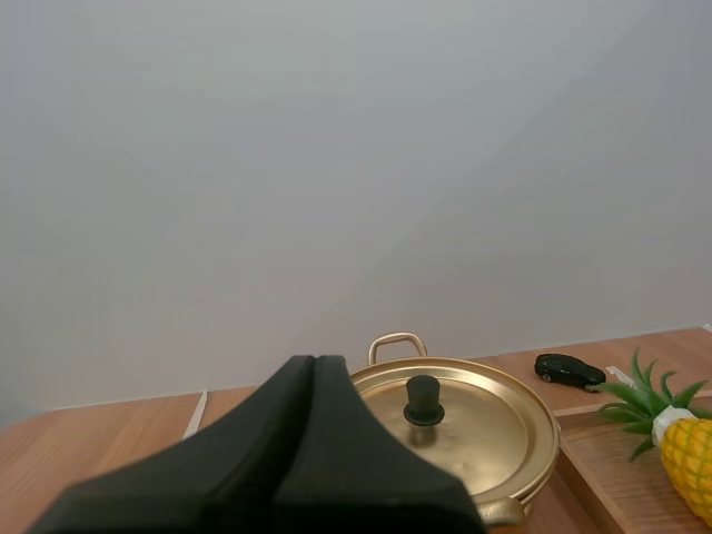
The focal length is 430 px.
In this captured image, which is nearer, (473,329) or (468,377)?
(468,377)

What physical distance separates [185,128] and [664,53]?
49.3 centimetres

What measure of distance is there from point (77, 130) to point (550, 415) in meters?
0.480

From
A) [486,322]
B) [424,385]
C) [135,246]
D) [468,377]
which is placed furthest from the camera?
[486,322]

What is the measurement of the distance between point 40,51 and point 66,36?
0.028 metres

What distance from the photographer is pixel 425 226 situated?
47.1cm

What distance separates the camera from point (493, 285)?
0.498 metres

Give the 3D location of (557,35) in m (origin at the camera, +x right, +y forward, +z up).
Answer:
(0.193, 0.427, 0.230)

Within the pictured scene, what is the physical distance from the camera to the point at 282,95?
42.0cm

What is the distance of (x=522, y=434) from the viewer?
28.1 cm

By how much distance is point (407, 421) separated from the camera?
0.294m

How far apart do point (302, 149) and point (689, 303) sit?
0.500 metres

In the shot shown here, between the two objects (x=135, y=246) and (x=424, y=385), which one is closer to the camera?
(x=424, y=385)

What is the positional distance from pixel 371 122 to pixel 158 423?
1.256 feet

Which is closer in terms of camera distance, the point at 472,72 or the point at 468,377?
the point at 468,377

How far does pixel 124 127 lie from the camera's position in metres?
0.417

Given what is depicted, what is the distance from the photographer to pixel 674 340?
512mm

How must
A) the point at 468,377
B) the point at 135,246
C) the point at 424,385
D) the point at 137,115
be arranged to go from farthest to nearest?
the point at 135,246, the point at 137,115, the point at 468,377, the point at 424,385

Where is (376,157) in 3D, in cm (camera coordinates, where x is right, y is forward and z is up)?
(1.3, 44.5, 11.2)

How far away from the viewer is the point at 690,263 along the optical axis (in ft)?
1.682

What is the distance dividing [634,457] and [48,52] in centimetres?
60.7

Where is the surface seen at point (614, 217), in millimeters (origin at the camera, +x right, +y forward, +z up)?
(284, 487, 55)

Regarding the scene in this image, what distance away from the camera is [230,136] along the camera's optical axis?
1.402 feet
